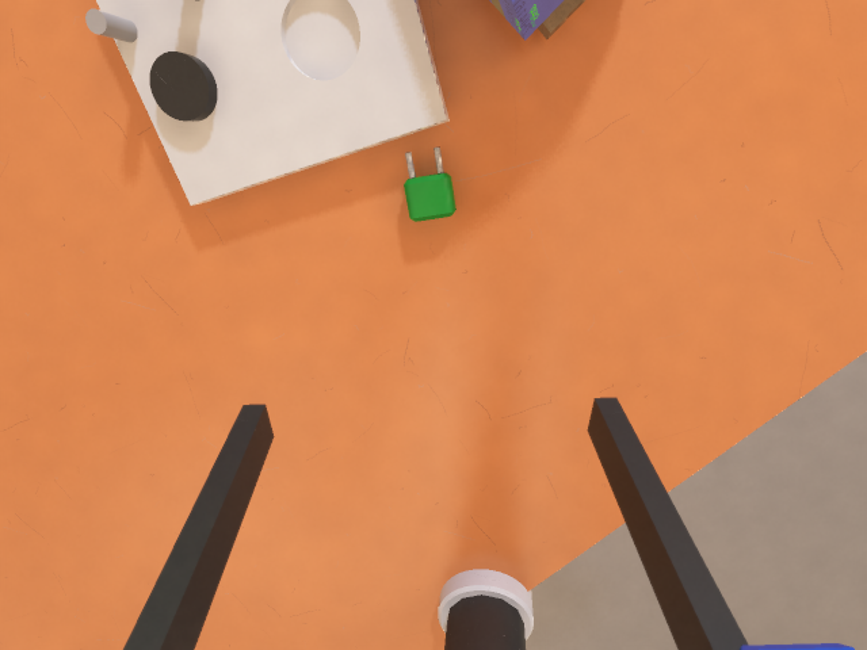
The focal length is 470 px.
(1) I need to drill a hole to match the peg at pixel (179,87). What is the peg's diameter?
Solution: around 4cm
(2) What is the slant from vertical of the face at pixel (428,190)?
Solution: around 90 degrees
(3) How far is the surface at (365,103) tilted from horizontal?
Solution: around 0 degrees
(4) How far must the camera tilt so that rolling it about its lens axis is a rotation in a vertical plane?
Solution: around 67 degrees
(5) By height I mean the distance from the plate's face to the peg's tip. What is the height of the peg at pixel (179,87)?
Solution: around 1cm
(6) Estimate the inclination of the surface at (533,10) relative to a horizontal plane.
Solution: around 72 degrees
